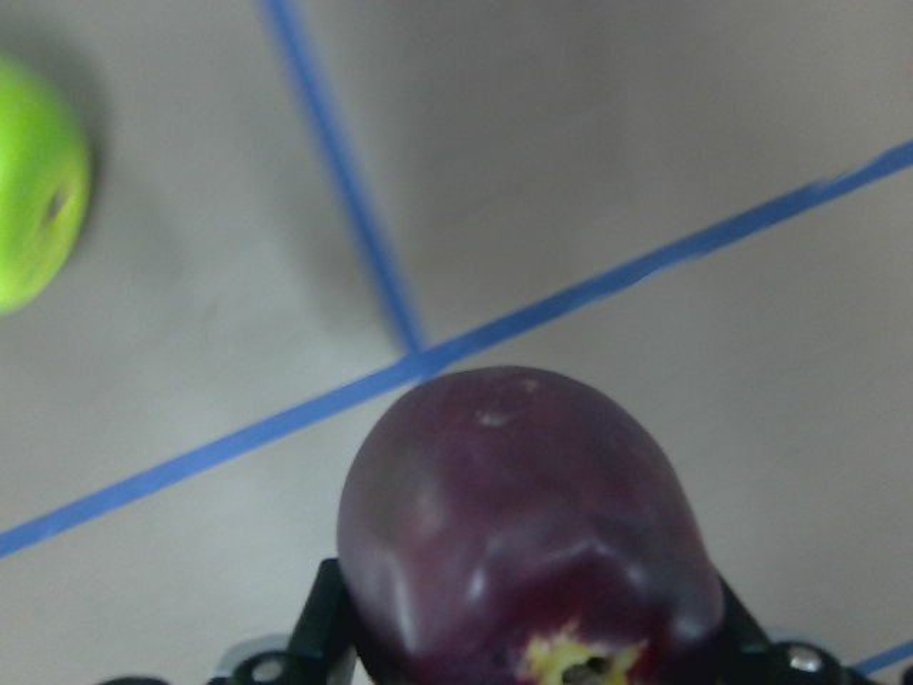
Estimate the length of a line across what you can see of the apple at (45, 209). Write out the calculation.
Actual size: about 7.6 cm
Opposite edges: (45, 82), (45, 287)
Size in pixels = 287 - 82 = 205 px
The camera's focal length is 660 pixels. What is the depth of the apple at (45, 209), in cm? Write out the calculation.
Distance = focal length * actual size / size in pixels = 660 * 7.6 / 205 = 24.5 cm
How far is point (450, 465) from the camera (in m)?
0.135
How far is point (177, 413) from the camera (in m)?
0.278
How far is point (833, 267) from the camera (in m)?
0.289
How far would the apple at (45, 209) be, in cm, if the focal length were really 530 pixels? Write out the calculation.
Distance = focal length * actual size / size in pixels = 530 * 7.6 / 205 = 19.6 cm
